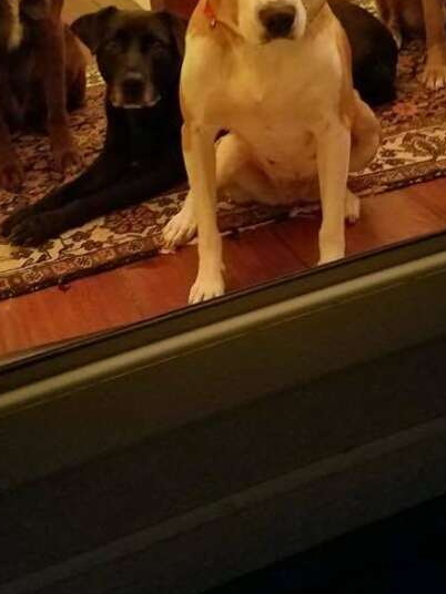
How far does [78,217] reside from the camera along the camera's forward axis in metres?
1.79

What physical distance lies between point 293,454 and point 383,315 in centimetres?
20

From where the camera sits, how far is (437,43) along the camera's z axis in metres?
2.22

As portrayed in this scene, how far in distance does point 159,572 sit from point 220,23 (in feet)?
2.57

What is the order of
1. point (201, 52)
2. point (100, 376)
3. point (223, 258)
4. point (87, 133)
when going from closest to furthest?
point (100, 376), point (201, 52), point (223, 258), point (87, 133)

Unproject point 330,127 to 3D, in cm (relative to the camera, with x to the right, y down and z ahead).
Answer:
(17, -27, 143)

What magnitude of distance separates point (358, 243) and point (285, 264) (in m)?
0.14

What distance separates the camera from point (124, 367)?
93 cm

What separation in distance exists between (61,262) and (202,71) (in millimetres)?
489

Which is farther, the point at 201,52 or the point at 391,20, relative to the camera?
the point at 391,20

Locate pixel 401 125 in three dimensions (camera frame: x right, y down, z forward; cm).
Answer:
(40, -39, 203)

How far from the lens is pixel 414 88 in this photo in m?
2.21

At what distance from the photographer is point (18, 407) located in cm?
90

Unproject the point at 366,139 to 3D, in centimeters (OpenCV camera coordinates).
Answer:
(26, -29, 165)

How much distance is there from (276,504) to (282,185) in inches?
29.1

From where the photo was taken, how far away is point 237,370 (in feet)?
3.21

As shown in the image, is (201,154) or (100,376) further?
(201,154)

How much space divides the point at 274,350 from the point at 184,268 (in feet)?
2.22

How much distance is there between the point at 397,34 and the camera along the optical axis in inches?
97.1

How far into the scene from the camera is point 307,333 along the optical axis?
991 mm

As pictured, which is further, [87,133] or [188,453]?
[87,133]

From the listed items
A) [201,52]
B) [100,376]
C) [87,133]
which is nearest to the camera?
[100,376]

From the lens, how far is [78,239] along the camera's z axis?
5.75ft
